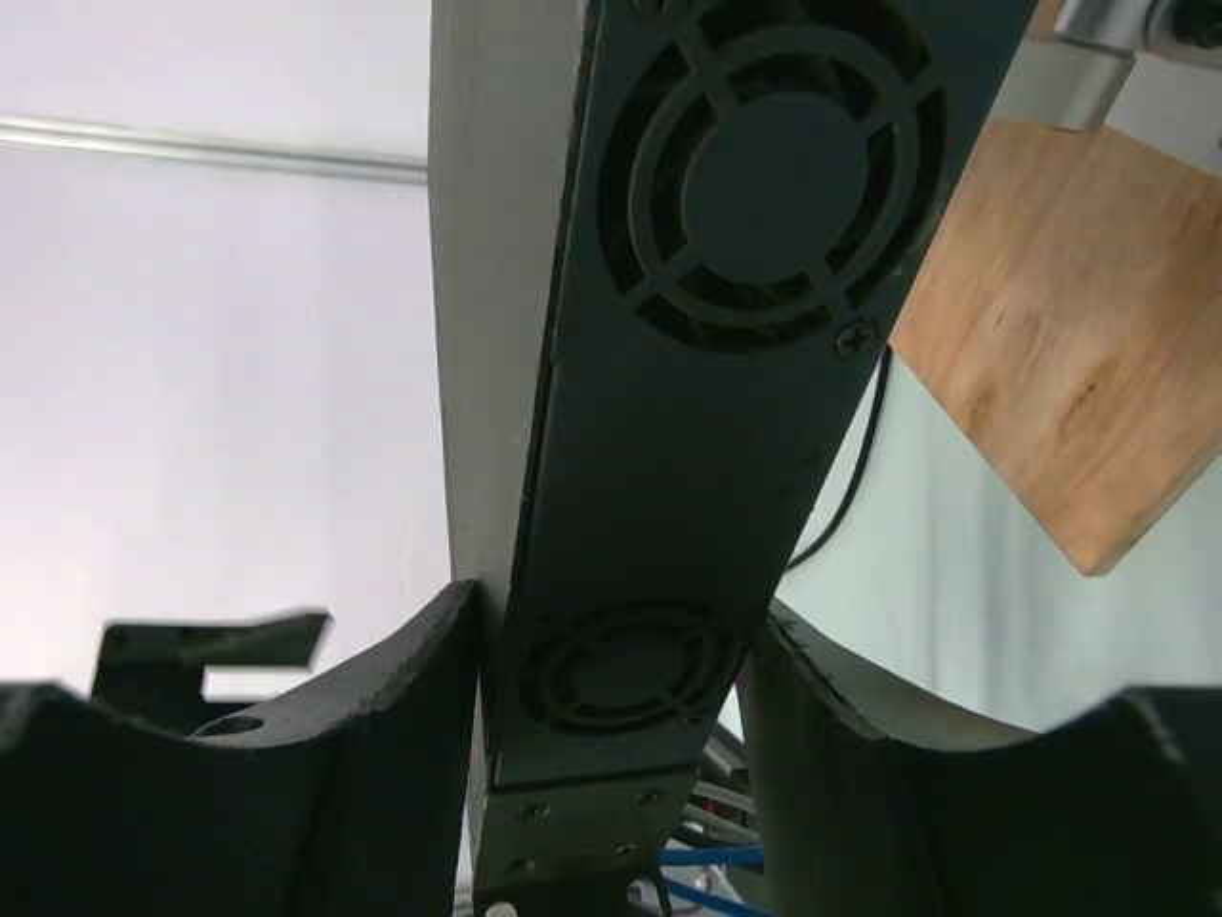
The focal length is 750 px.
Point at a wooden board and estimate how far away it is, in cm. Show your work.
Position in the image: (1062, 316)
Edge pixels: (1012, 490), (1164, 154)
Apparent size = √((1164 − 1012)² + (490 − 154)²) = 369 px
Actual size ≈ 17.1 cm
Distance = focal length × actual size ÷ apparent size = 750 × 17.1 ÷ 369 = 34.8 cm
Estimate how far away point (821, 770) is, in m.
0.078
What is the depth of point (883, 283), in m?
0.085
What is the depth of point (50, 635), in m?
0.907
